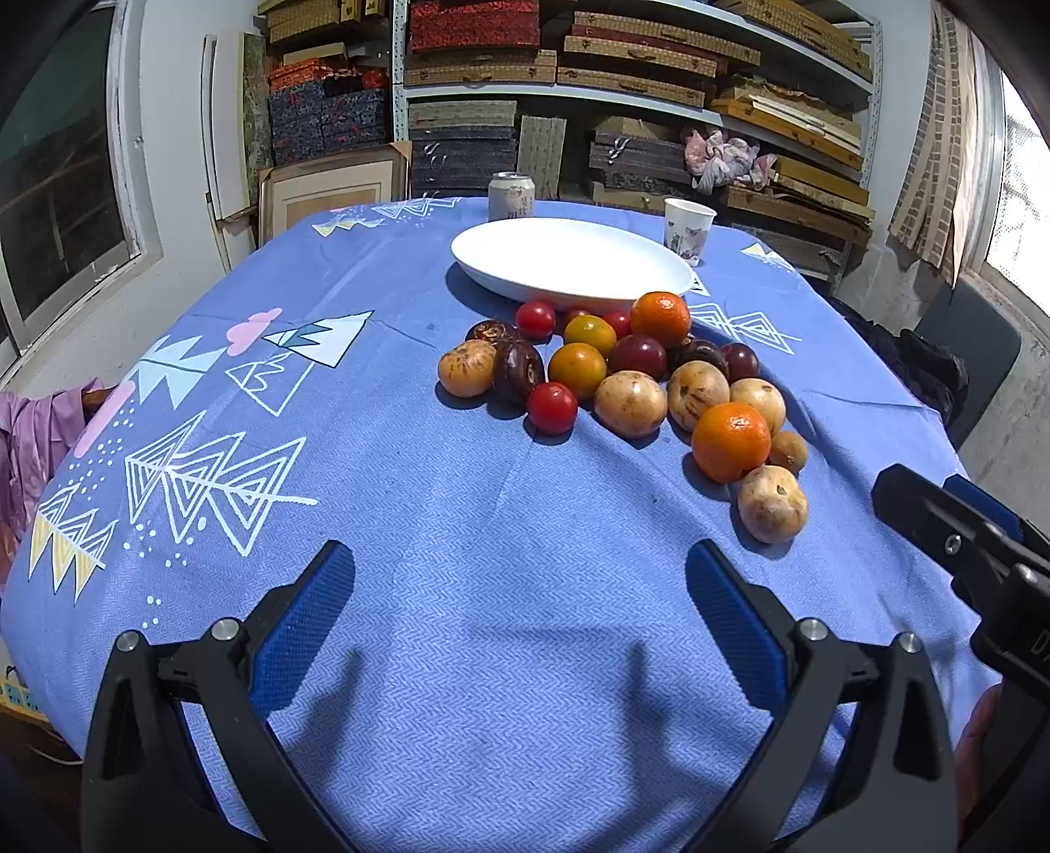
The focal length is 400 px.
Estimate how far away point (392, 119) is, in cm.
111.6
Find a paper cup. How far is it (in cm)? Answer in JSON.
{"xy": [687, 220], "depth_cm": 44.0}
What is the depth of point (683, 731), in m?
0.116
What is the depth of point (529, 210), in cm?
50.4
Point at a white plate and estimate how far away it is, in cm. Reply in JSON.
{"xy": [559, 262], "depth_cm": 43.2}
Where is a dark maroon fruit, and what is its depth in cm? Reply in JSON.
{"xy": [519, 365], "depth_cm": 24.0}
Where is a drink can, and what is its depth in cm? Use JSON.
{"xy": [512, 193], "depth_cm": 47.6}
